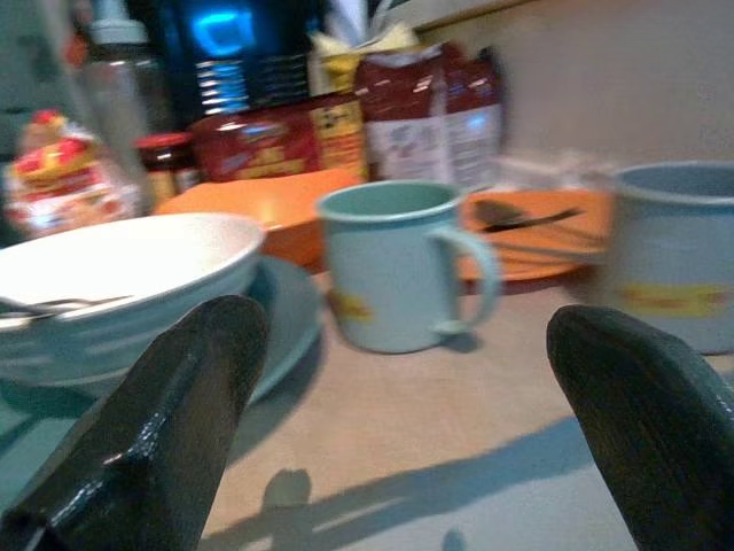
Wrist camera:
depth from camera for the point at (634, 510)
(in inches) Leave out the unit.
2.9
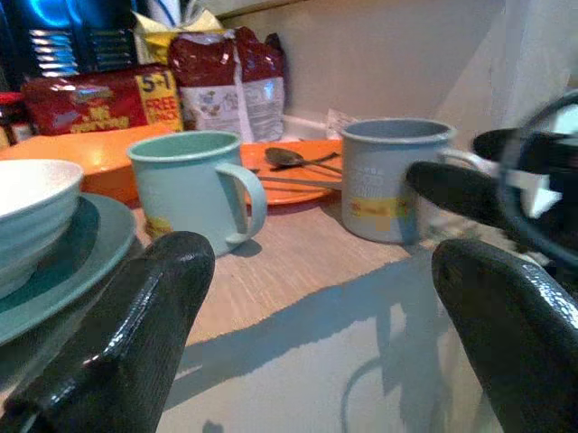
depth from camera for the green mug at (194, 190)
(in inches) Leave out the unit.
9.4
